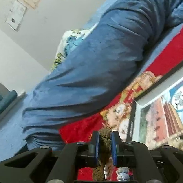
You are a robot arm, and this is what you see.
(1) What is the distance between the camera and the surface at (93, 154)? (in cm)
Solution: 9.3
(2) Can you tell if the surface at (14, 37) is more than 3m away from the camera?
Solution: no
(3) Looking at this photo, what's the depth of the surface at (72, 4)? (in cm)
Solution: 121.6
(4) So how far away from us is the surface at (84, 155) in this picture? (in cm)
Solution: 9.2
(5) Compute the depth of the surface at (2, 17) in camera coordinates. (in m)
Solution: 1.459
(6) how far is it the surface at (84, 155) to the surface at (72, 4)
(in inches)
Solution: 53.1
